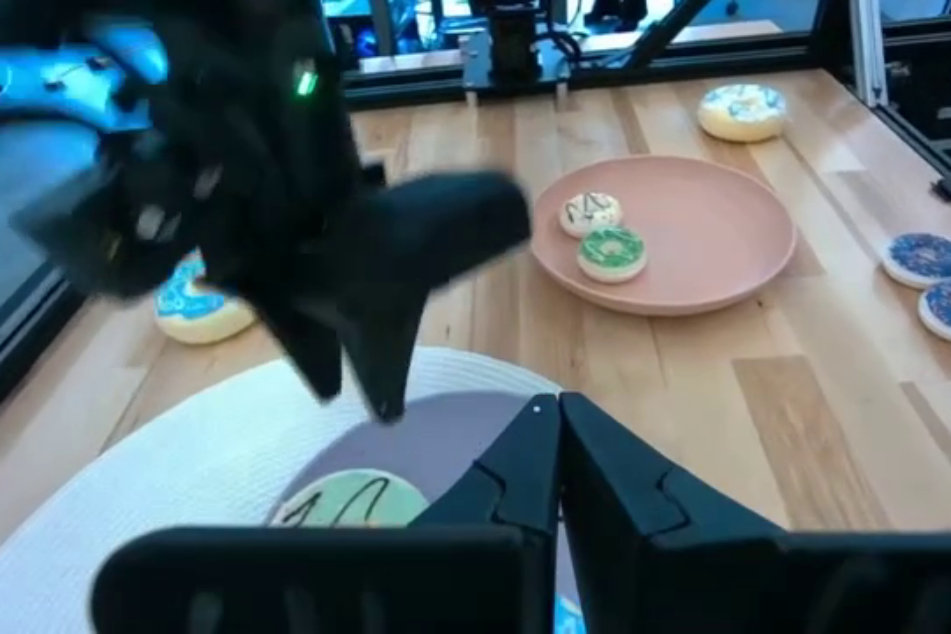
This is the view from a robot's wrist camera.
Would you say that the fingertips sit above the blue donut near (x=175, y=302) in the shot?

No.

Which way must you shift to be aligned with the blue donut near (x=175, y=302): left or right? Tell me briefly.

The blue donut near (x=175, y=302)? left.

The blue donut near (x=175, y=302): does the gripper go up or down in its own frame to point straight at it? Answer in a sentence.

Go down.

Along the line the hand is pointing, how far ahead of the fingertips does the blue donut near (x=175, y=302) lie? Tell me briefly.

Approx. 28.8 cm.

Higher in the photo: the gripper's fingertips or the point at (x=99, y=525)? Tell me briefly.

The gripper's fingertips are higher in the photo.

